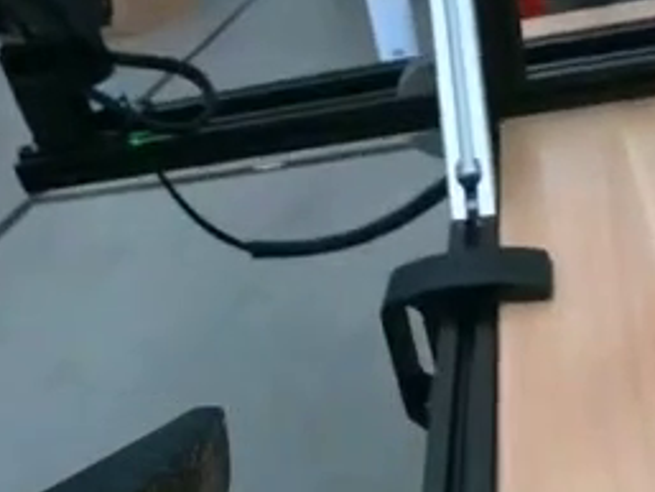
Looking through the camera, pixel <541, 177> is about 0.4 m away.
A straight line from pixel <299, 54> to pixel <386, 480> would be 2.3 m long.
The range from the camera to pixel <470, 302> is 0.3 m.
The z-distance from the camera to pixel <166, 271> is 2.2 m.
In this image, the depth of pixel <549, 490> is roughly 0.2 m.
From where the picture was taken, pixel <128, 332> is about 2.0 m away.
